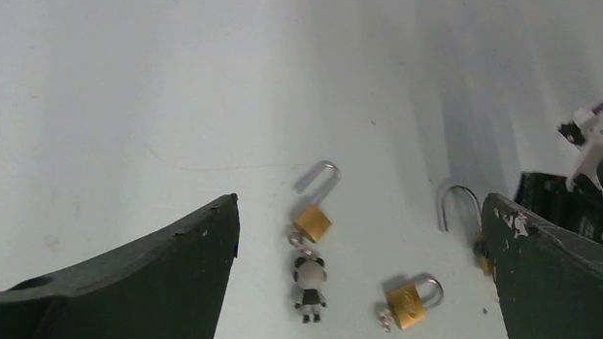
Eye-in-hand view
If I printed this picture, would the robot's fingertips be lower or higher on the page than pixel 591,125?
lower
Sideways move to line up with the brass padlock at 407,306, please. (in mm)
45 millimeters right
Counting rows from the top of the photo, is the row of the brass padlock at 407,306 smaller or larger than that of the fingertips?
larger
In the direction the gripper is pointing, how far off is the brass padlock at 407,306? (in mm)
approximately 66 millimeters
